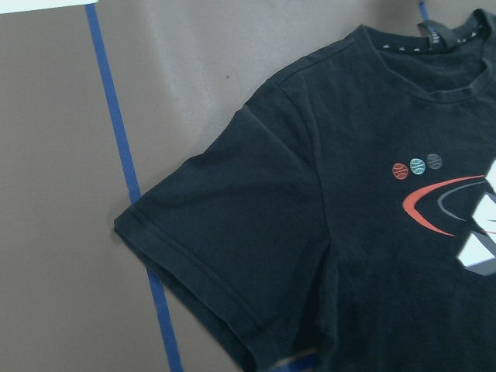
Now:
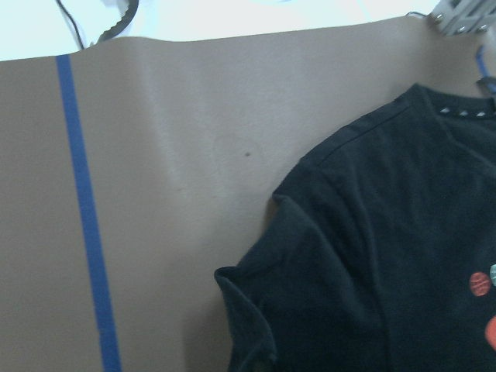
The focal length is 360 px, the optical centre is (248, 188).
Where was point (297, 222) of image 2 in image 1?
[261, 122]
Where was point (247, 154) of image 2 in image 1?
[227, 77]
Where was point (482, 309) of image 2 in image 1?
[398, 187]
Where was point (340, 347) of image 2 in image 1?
[289, 205]
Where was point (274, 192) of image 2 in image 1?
[245, 104]
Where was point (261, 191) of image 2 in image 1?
[237, 103]
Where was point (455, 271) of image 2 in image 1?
[380, 161]
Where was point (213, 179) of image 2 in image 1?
[202, 94]
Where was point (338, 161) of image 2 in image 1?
[296, 82]
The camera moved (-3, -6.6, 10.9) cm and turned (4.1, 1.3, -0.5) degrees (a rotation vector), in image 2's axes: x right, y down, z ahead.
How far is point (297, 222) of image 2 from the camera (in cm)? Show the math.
Match in image 1: (261, 122)
Lens distortion: small
With the camera's turn undone = (261, 122) rotated by (-4.1, -1.3, 0.5) degrees = (253, 148)
Disparity in y = 148 − 222 = -74 px
Pixels from centre = 148 − 188 = -40 px
Depth = (focal length × move down − pixels from centre × move ahead) ÷ disparity = (360 × (-6.6) − (-40) × 10.9) ÷ (-74) = (-2376 − (-436)) ÷ (-74) = -1940 ÷ (-74) = 26.2 cm
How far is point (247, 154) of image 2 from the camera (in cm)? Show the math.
Match in image 1: (227, 77)
Lens distortion: small
With the camera's turn undone = (227, 77) rotated by (-4.1, -1.3, 0.5) degrees = (220, 104)
Disparity in y = 104 − 154 = -50 px
Pixels from centre = 104 − 188 = -84 px
Depth = (focal length × move down − pixels from centre × move ahead) ÷ disparity = (360 × (-6.6) − (-84) × 10.9) ÷ (-50) = (-2376 − (-915.6)) ÷ (-50) = -1460.4 ÷ (-50) = 29.2 cm
